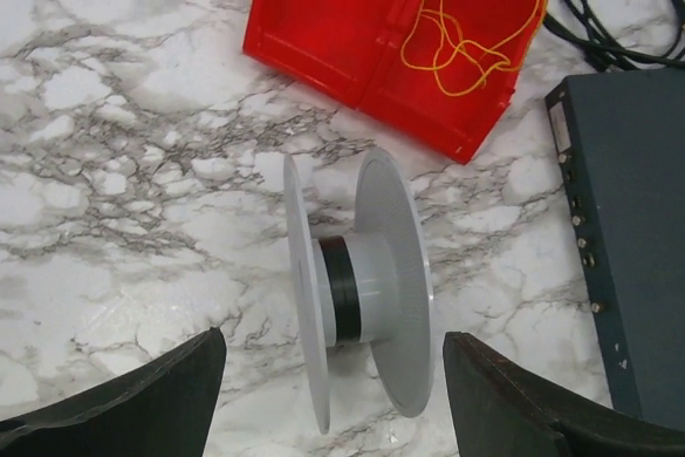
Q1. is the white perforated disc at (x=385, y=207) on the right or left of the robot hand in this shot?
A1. Right

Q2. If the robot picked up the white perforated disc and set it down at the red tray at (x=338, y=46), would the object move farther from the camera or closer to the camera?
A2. Farther

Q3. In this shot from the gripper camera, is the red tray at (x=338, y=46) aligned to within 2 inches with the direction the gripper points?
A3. No

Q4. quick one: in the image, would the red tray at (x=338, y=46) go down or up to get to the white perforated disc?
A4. Down

